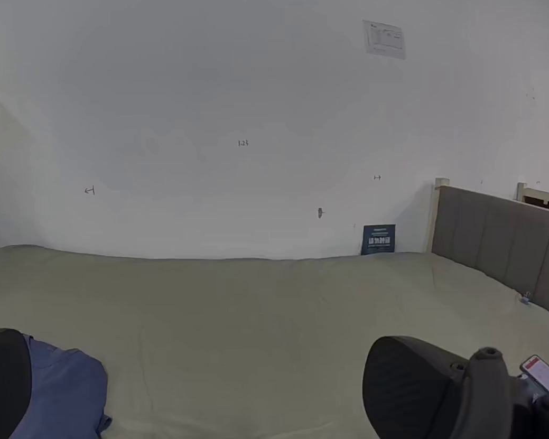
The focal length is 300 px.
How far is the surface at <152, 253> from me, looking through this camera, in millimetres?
1179mm
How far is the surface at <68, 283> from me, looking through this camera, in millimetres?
788mm
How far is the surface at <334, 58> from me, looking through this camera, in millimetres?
1163mm
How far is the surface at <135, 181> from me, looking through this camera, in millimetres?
1103mm
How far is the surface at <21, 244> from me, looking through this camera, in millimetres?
1045mm
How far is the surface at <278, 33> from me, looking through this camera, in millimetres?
1090mm
